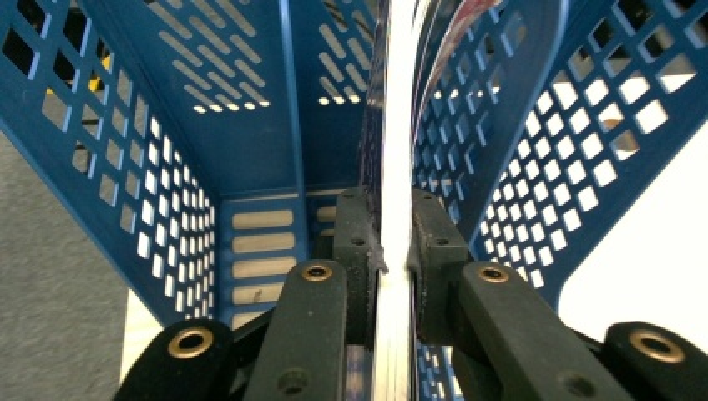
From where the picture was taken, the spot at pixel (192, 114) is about 238 millimeters away.
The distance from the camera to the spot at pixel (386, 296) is 79 millimeters.
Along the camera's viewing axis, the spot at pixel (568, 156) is 229 millimeters out.
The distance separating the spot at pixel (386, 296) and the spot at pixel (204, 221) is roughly 249 millimeters.
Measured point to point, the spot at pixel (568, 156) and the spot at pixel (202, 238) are 267 millimeters apart.
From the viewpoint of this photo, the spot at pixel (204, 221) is 293 millimeters away.
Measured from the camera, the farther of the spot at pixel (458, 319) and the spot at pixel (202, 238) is the spot at pixel (202, 238).
